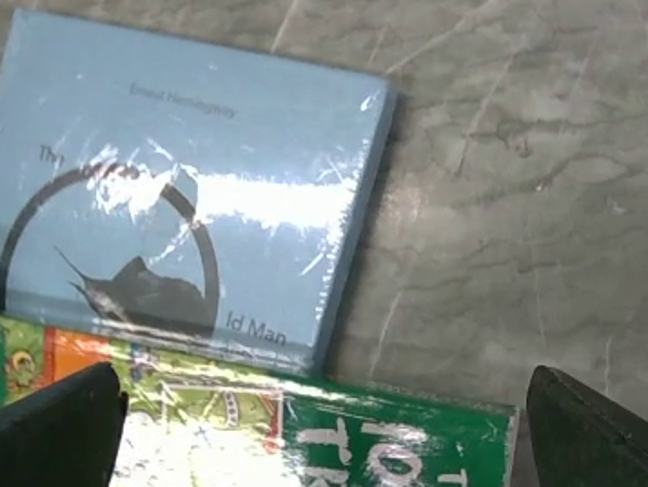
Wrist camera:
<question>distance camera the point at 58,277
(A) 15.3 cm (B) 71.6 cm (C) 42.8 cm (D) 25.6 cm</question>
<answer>D</answer>
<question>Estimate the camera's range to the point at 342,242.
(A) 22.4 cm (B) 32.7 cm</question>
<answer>A</answer>
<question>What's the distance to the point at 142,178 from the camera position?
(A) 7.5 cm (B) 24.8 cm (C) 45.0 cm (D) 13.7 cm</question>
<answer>B</answer>
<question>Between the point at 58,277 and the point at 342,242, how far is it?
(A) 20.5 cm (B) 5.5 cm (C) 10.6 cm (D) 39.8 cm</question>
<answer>C</answer>
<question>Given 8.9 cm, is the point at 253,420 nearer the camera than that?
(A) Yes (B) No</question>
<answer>B</answer>
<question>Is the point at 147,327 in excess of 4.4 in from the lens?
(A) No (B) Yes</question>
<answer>B</answer>
